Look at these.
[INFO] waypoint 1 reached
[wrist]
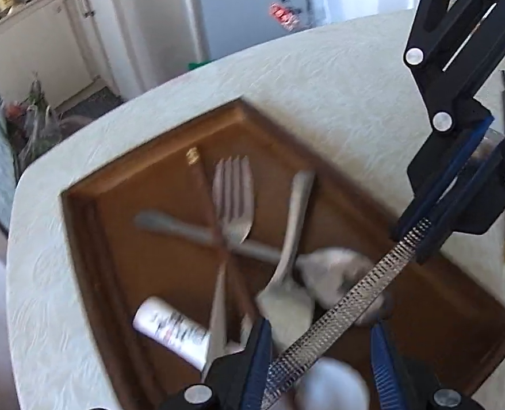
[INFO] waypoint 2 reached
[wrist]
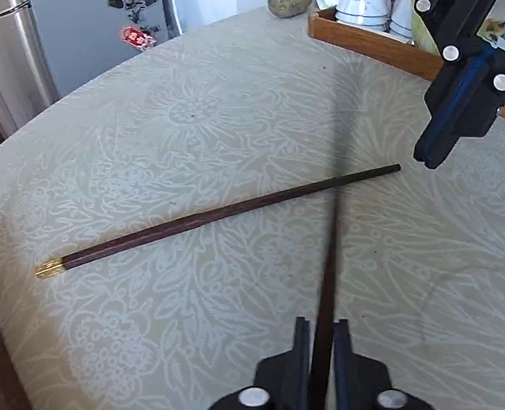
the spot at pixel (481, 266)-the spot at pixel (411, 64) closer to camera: the spot at pixel (481, 266)
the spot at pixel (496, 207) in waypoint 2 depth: 18.6 centimeters
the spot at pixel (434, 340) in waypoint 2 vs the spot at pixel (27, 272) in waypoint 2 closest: the spot at pixel (434, 340) in waypoint 2
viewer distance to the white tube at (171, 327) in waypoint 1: 16.8 centimeters
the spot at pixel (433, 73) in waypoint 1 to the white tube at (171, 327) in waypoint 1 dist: 16.3 centimeters
